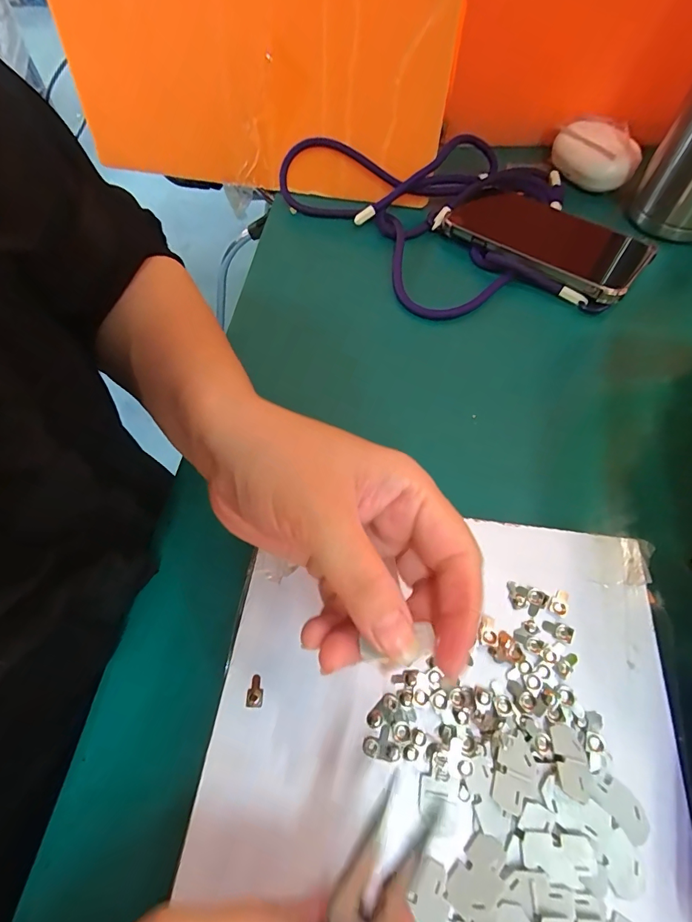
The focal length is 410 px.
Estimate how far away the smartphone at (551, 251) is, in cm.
35.8
